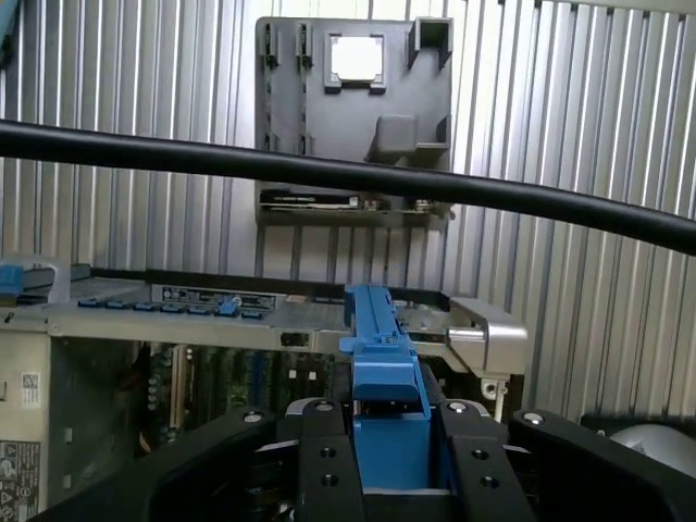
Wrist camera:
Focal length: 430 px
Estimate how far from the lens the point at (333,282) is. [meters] 0.472 meters.
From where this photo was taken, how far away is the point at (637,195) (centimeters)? 47.4 centimeters.
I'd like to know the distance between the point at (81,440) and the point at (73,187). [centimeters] 26.1 centimeters.
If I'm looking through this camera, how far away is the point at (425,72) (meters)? 0.450 meters.
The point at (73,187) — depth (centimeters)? 45.2 centimeters.
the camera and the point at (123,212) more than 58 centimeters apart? No.
